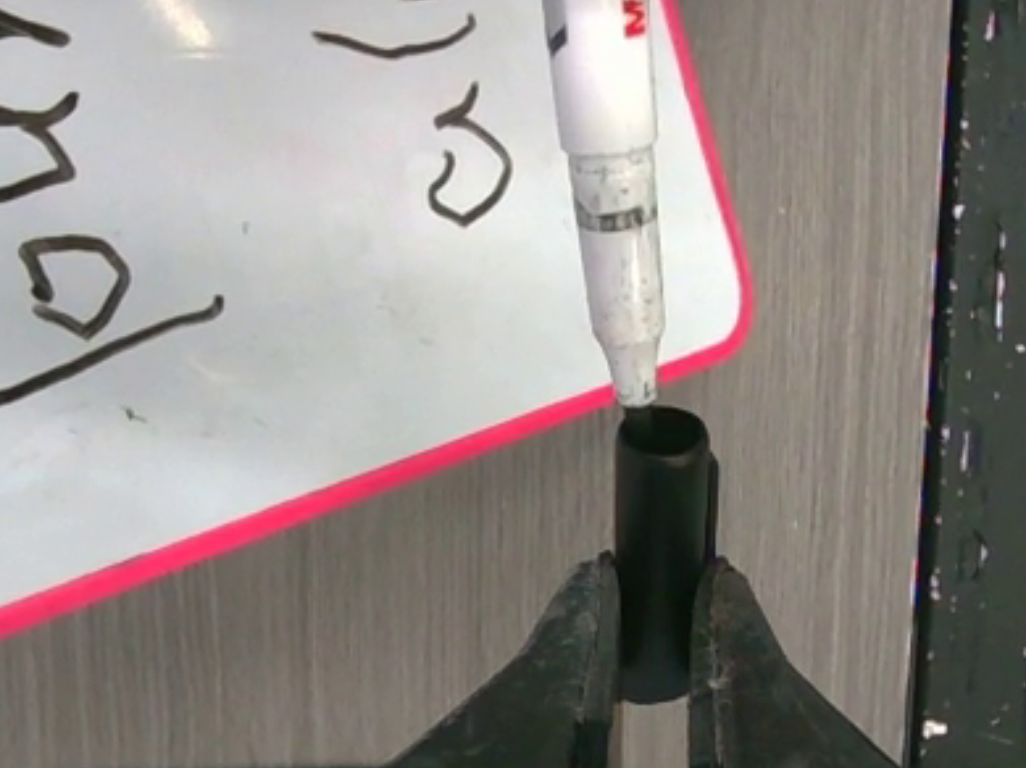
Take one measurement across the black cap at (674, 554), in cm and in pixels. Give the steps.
True span ≈ 1.2 cm
Opposite edges: (614, 554), (716, 554)
Span in pixels = 716 - 614 = 102 px
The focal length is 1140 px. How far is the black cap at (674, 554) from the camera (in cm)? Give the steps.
Depth = focal length × true span / span in pixels = 1140 × 1.2 / 102 = 13.4 cm
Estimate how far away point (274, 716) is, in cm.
42.5
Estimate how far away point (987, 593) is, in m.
0.432
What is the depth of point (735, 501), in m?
0.425
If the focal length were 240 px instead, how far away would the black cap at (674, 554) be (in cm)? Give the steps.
Depth = focal length × true span / span in pixels = 240 × 1.2 / 102 = 2.8 cm
